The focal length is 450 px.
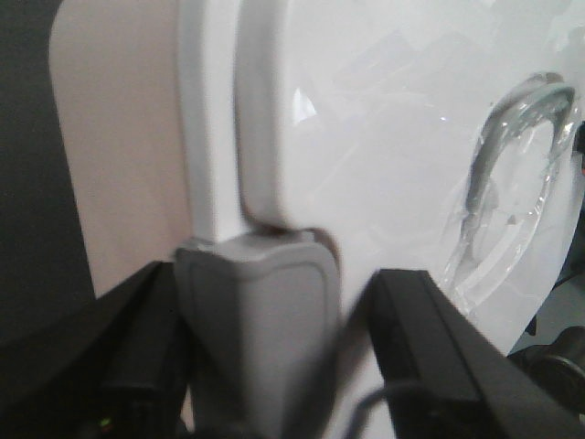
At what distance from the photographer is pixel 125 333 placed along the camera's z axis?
8.5cm

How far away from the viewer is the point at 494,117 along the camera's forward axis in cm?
14.8

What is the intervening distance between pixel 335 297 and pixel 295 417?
0.03 meters

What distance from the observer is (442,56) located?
0.11m

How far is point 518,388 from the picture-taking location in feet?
0.23

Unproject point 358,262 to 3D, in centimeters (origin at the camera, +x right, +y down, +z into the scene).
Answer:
(1.9, 1.5, 10.7)

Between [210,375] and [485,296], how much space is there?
6.48 inches

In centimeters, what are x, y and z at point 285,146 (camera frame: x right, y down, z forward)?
(0.1, -1.0, 8.2)

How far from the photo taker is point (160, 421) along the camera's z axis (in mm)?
79

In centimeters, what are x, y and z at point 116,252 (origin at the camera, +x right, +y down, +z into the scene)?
(-4.7, 1.5, 13.0)

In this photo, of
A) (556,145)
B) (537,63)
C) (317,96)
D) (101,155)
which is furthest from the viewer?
(556,145)

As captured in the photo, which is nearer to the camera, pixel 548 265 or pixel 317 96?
pixel 317 96

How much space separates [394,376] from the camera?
3.39 inches

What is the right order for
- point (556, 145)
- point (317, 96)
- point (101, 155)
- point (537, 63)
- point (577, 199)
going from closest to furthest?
point (317, 96) < point (101, 155) < point (537, 63) < point (556, 145) < point (577, 199)

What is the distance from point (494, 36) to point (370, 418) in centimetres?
12.5

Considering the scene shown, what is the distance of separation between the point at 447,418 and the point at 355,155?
2.08 inches

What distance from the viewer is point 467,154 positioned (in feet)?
0.47

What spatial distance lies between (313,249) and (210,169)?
26mm

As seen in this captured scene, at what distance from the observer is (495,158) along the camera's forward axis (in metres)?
0.15

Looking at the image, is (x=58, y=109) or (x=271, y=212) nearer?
(x=271, y=212)

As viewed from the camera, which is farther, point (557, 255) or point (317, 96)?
point (557, 255)

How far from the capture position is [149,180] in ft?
0.33

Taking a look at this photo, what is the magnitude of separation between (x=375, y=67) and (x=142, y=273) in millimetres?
67
